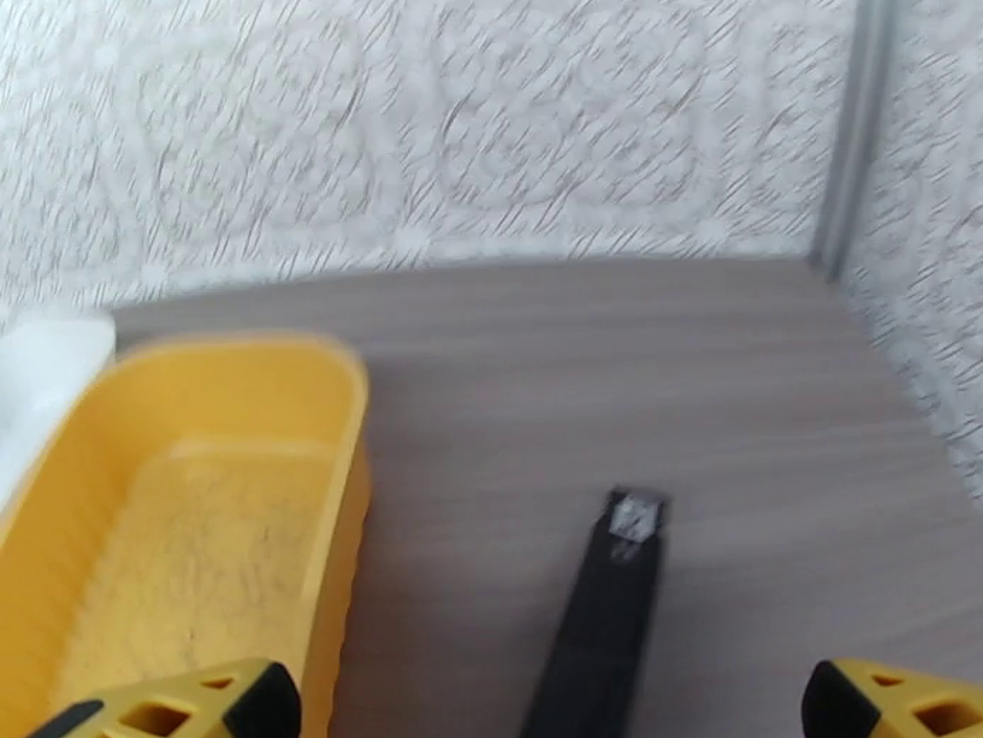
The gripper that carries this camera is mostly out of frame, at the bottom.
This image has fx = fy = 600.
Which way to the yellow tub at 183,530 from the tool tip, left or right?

It's left for the yellow tub at 183,530.

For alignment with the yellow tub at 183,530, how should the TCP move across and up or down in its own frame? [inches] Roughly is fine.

You'd move 7 inches to the left and 3 inches down.

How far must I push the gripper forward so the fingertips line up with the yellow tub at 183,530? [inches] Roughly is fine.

That'd be 5 inches.

